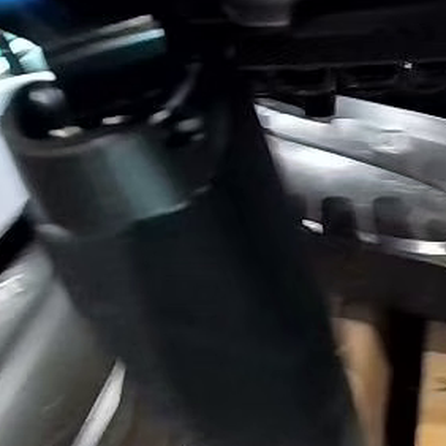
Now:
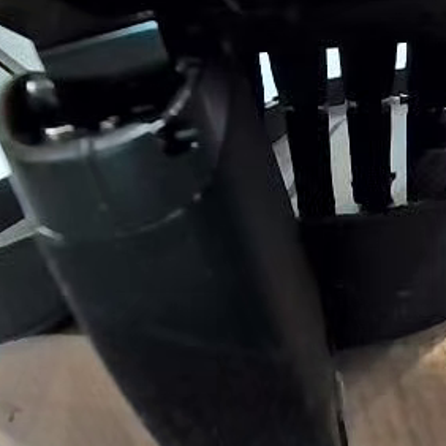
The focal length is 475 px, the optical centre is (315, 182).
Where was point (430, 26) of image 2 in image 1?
on the gripper
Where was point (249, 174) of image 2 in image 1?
on the gripper
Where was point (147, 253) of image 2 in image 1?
on the gripper
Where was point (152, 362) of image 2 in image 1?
on the gripper
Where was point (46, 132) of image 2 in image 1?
on the gripper
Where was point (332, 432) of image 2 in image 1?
on the gripper
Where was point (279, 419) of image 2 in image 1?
on the gripper
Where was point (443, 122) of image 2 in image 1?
moved
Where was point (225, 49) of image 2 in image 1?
on the gripper
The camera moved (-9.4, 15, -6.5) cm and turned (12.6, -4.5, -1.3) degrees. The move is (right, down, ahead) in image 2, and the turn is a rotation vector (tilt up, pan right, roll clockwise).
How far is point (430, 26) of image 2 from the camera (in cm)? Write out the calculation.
In image 1: it moves with the camera, so can't triangulate
Depth: about 6.4 cm
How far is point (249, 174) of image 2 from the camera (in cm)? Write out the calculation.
In image 1: it moves with the camera, so can't triangulate
Depth: about 6.3 cm
